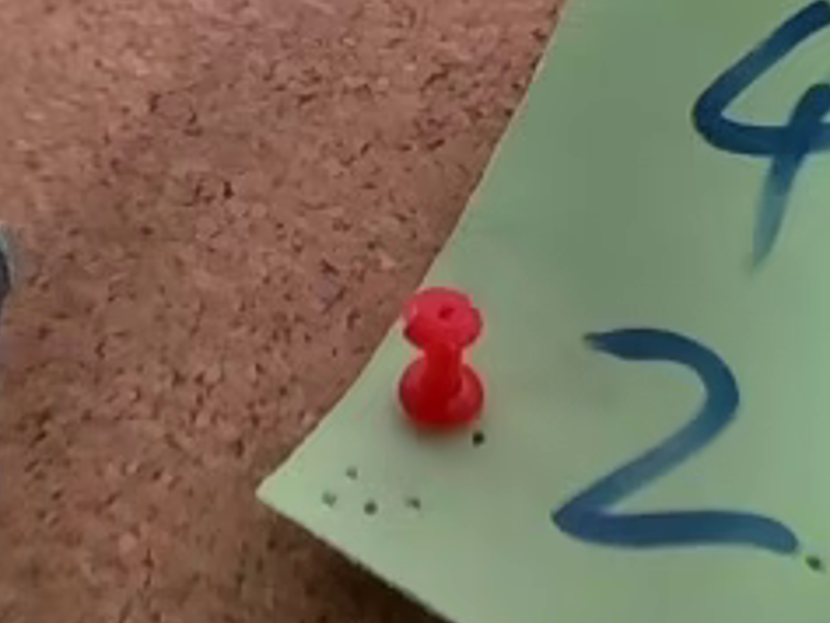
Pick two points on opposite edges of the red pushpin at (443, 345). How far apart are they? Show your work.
Real span ≈ 1.3 cm
Edge pixels: (443, 288), (443, 432)
Span in the image = 432 − 288 = 144 px
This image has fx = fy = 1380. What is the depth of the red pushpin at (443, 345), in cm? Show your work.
Depth = focal length × real span ÷ span in the image = 1380 × 1.3 ÷ 144 = 12.5 cm
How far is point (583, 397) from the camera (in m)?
0.122
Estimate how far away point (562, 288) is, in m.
0.128
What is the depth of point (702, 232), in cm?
12.8
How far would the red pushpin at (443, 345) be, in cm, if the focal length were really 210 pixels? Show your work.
Depth = focal length × real span ÷ span in the image = 210 × 1.3 ÷ 144 = 1.9 cm
